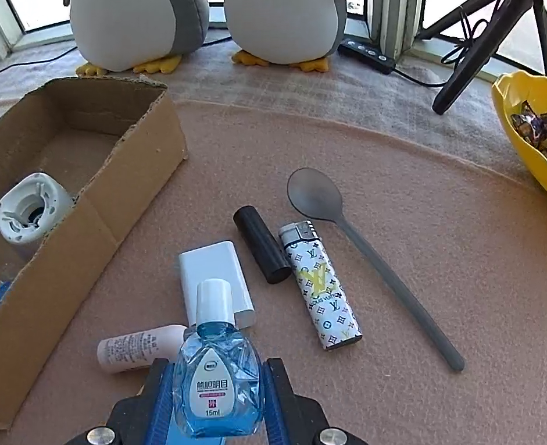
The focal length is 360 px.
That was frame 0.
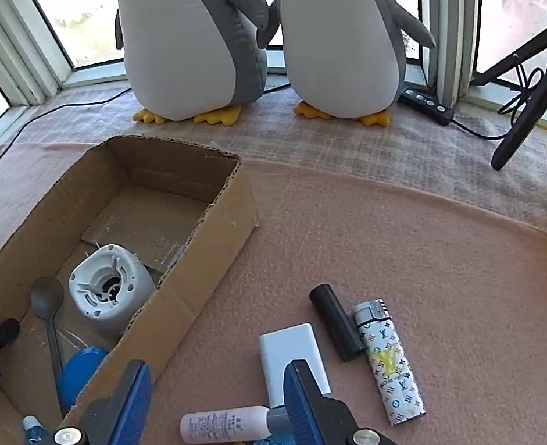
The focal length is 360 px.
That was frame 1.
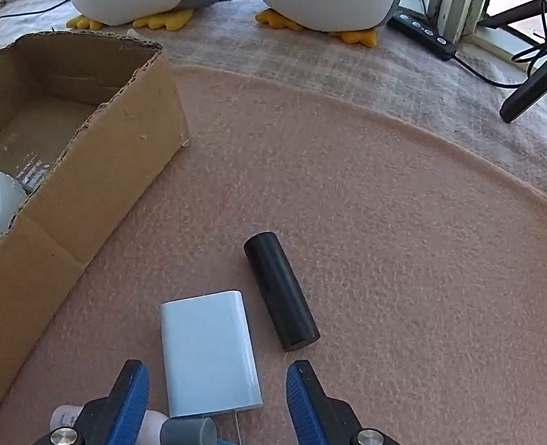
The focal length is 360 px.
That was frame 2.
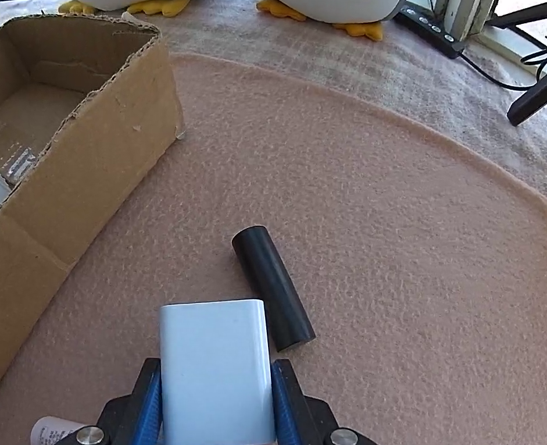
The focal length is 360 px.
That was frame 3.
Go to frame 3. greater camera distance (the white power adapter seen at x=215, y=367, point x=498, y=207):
point x=498, y=207
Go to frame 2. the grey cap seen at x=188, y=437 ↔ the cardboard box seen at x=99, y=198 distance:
10.9 centimeters
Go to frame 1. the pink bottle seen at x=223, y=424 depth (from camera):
17.4 centimeters
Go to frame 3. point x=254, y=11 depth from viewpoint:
27.5 centimeters
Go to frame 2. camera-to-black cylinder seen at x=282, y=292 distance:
14.8 centimeters
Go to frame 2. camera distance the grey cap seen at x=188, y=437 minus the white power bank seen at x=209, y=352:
-2.3 centimeters
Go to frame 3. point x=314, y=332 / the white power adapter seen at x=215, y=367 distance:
5.5 centimeters
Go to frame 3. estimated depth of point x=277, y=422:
9.2 centimeters
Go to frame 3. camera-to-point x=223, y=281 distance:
15.2 centimeters
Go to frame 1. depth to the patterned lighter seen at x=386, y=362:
19.8 centimeters
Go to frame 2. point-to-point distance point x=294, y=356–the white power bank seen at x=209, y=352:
4.0 centimeters
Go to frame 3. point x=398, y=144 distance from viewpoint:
19.8 centimeters
